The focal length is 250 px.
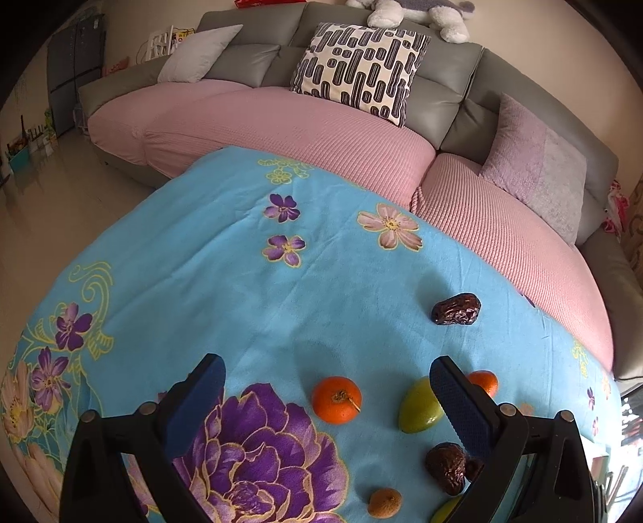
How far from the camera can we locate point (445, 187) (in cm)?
45.4

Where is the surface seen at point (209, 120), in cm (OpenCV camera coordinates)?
(-27.9, -39.2, 44.8)

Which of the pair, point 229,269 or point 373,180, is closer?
point 229,269

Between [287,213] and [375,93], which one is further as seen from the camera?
[375,93]

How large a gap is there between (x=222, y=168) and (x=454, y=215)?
0.39 meters

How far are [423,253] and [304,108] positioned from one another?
0.51m

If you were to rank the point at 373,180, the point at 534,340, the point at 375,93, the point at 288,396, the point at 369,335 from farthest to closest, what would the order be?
1. the point at 375,93
2. the point at 373,180
3. the point at 534,340
4. the point at 369,335
5. the point at 288,396

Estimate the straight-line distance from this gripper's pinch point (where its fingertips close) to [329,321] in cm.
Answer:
8.1

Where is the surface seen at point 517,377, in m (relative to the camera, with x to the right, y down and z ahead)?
(0.230, 0.111, 0.213)

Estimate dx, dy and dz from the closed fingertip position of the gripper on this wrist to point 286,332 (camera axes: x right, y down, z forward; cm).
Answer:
(-3.2, 0.5, 6.7)

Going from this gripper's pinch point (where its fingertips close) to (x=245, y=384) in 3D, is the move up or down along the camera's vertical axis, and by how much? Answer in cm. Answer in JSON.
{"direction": "down", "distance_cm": 3.9}

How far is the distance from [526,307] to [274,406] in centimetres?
36.2

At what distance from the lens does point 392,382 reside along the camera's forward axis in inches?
7.52

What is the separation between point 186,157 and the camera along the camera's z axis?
467 mm

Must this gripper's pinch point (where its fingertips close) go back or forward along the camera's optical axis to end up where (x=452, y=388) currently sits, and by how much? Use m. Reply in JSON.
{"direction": "back", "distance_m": 0.044}

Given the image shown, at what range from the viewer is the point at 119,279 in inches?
6.86

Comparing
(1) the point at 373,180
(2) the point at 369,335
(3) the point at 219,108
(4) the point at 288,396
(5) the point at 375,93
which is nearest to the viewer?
(4) the point at 288,396

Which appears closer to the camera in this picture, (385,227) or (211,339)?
(211,339)

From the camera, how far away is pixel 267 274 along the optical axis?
0.22 metres

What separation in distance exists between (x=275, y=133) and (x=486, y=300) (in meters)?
0.47

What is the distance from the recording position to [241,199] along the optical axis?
268 mm

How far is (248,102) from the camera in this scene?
510mm

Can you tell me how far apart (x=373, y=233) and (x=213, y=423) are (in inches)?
9.96

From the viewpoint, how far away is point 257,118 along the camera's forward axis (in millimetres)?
451

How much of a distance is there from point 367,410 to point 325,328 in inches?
3.03

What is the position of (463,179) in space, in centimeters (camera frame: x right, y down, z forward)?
(33.6, -25.6, 49.8)

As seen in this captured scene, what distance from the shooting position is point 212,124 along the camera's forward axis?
1.449 ft
